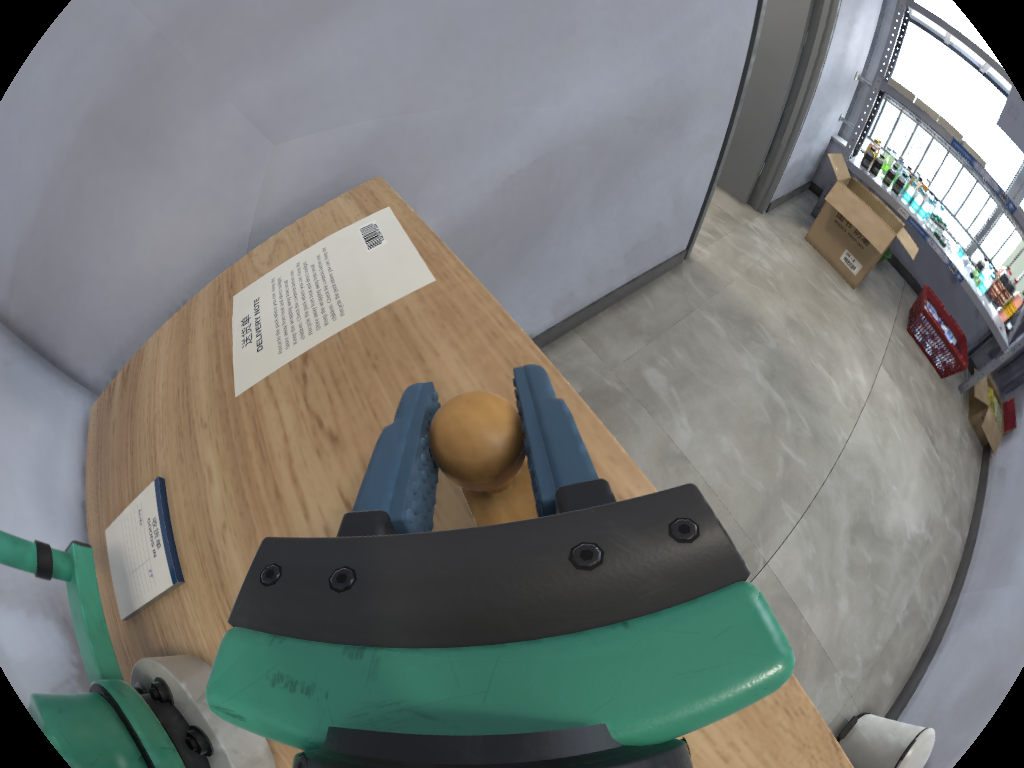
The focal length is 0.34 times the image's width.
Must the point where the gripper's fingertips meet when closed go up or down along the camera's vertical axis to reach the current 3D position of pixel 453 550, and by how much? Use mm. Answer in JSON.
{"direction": "down", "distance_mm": 19}

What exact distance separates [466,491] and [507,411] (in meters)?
0.06

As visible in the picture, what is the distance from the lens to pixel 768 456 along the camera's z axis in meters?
0.91

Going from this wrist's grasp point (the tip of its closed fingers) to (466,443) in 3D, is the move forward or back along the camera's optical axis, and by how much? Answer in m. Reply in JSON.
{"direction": "back", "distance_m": 0.034}

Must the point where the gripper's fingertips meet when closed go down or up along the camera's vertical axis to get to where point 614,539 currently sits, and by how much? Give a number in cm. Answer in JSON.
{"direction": "down", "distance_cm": 1.7}

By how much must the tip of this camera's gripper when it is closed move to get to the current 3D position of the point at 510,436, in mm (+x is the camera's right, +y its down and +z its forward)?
(12, 9, -31)

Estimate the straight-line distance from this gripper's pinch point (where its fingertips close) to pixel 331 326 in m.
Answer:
0.21

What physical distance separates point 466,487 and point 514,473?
14mm

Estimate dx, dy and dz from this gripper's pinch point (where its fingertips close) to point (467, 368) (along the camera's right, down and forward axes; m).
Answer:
(-0.019, -0.015, 0.122)

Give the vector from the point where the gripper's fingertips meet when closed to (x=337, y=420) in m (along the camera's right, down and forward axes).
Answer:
(-0.113, 0.022, 0.110)

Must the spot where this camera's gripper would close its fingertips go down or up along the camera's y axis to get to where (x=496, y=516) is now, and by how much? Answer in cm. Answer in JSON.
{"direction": "down", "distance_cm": 4.7}

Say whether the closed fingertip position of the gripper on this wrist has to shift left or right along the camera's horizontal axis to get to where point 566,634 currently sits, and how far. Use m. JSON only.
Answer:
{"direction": "right", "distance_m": 0.018}

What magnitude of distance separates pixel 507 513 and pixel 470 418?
6.0 cm

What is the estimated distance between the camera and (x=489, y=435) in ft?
0.29

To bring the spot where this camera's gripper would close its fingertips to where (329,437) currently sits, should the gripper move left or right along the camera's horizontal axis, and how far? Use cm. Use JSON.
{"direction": "left", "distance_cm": 11.7}

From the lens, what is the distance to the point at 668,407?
1.02 metres

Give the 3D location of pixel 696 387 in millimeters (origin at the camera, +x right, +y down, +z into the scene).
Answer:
(600, 11, 1039)

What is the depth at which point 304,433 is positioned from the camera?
22.7 centimetres

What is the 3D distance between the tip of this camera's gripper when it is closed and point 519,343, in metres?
0.13

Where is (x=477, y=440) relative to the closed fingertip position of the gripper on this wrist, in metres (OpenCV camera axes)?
(0.003, 0.010, -0.034)
